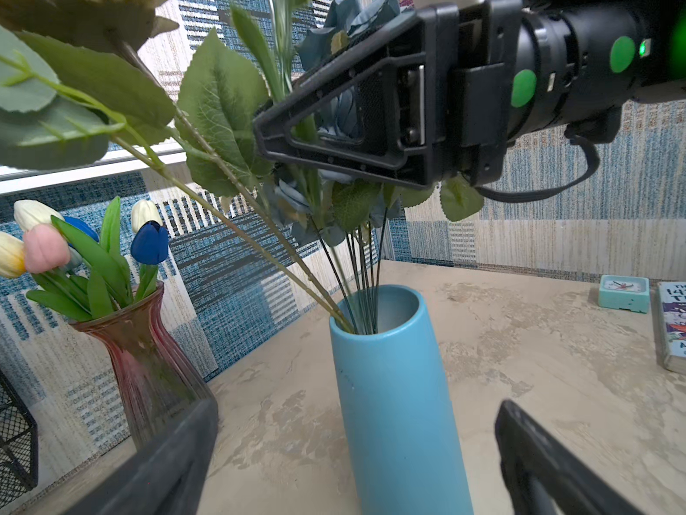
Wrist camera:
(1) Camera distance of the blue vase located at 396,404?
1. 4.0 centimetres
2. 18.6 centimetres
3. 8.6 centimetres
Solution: 2.
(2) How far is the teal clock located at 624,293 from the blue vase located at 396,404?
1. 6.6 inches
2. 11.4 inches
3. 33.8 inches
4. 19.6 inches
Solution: 4.
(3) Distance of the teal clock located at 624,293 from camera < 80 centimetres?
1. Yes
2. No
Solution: 1.
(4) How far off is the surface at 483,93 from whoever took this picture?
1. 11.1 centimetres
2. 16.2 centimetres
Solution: 1.
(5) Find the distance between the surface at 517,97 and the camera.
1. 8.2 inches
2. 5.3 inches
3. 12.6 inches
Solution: 2.
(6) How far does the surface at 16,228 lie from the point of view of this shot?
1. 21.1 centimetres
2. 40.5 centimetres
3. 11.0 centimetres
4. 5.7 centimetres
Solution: 2.
